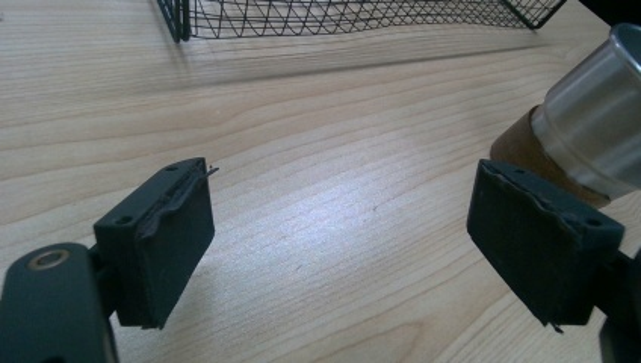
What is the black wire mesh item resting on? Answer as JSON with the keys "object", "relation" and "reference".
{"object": "black wire mesh item", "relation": "on", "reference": "light wood-grain surface"}
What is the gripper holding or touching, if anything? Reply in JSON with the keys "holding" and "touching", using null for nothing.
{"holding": null, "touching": null}
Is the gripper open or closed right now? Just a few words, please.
It's open.
How far is the cup at (597,129) from me, looking through this camera?
0.151m.
is the surface at (632,153) nearer to camera compared to the surface at (303,338)
Answer yes or no.
No.
Please report the distance between the lens and the surface at (319,167).
0.168m.
